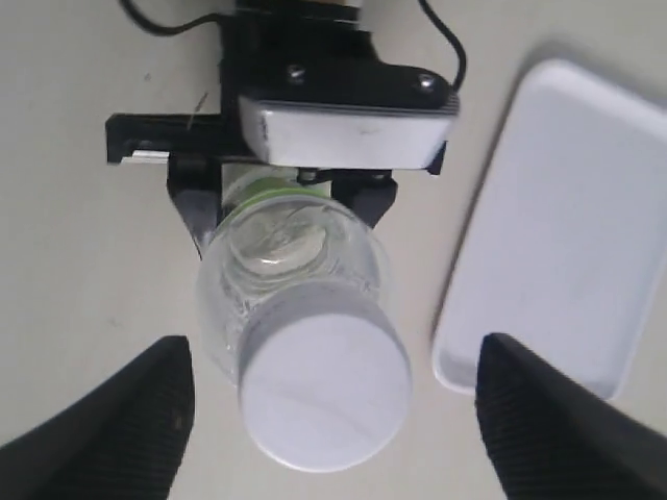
How far must the fingertips go to be at the white bottle cap at <325, 382>?
4 millimeters
How far must the fingertips go to be at the white tray at <559, 266>?
368 millimeters
